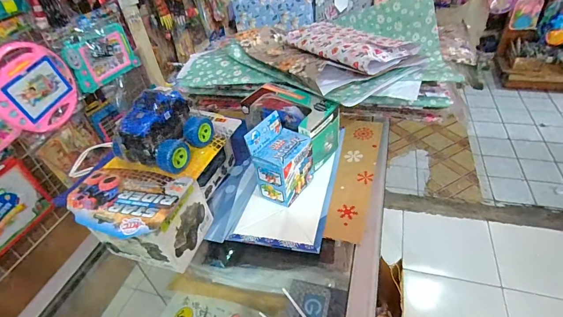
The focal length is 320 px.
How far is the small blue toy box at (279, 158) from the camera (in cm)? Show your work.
Edges: (246, 133), (308, 184)
Physical size ≈ 11.1 cm
Size in the image = √((308 - 246)² + (184 - 133)²) = 80 px
Depth = focal length · physical size / size in the image = 320 · 11.1 / 80 = 44.4 cm
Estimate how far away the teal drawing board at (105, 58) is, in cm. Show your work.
Edges: (72, 71), (128, 41)
Physical size ≈ 25.7 cm
Size in the image = √((128 - 72)² + (71 - 41)²) = 64 px
Depth = focal length · physical size / size in the image = 320 · 25.7 / 64 = 128.5 cm
